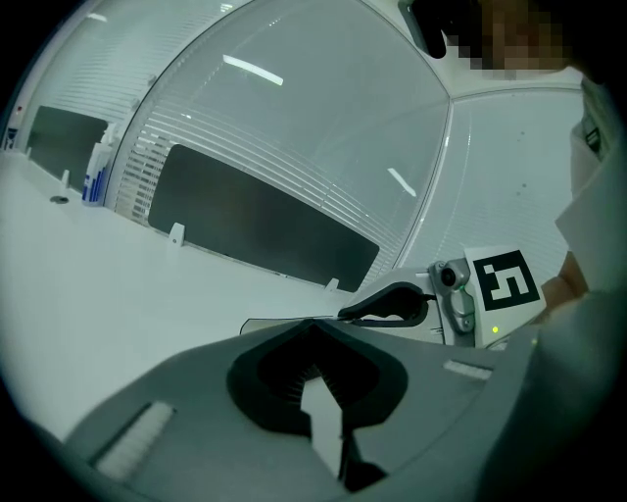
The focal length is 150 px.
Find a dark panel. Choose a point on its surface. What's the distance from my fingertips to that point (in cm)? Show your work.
Where the fingertips would meet: at (324, 316), depth: about 11.0 cm
Dark panel: at (265, 230), depth: about 40.2 cm
Forward = object depth - fingertip depth = 40.2 - 11.0 = 29.2 cm
Right of the fingertips: about -14.3 cm
Down from the fingertips: about -10.3 cm
Distance = sqrt(forward^2 + right^2 + down^2) = sqrt(29.2^2 + (-14.3)^2 + (-10.3)^2) = 34.1 cm
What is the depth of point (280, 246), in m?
0.43
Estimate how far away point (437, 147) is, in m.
0.64
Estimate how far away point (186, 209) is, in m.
0.31
